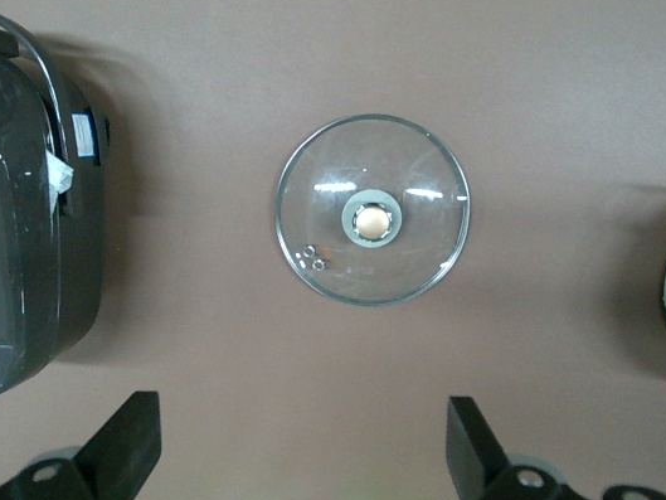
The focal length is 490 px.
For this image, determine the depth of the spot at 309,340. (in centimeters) About 64.7 cm.
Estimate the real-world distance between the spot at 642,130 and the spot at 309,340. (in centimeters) 48.7 cm or so.
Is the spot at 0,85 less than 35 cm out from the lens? no
